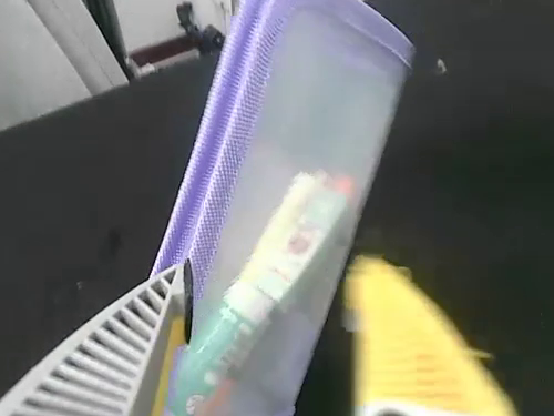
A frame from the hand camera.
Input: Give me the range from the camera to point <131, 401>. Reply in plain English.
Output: The distance from the camera to point <131, 401> comes out to 8.6 centimeters.
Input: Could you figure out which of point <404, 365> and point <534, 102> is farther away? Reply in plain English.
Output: From the camera's viewpoint, the farther of point <404, 365> and point <534, 102> is point <534, 102>.
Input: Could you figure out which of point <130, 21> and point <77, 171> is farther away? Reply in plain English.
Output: Comparing how far point <130, 21> and point <77, 171> are from the camera, the farther is point <130, 21>.
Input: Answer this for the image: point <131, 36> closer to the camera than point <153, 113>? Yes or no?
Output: No.
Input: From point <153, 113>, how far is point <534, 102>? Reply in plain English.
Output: The vector from point <153, 113> to point <534, 102> has a length of 33.8 centimeters.
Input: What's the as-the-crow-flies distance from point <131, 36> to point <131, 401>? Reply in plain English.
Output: From point <131, 36> to point <131, 401> it is 169.6 centimeters.
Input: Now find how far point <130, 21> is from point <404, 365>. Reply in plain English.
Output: Straight-line distance, point <404, 365> to point <130, 21>: 168.4 centimeters.
